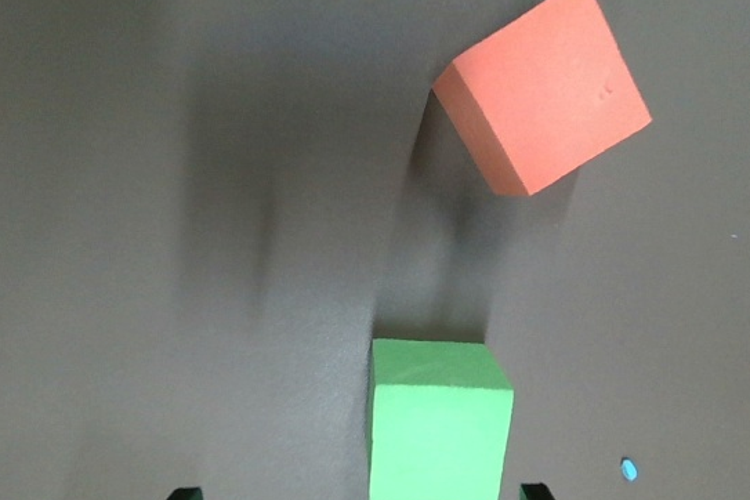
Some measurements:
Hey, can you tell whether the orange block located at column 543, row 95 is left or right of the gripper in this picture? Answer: right
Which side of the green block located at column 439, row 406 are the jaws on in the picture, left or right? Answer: left
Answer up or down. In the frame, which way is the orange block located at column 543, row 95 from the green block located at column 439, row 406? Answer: up
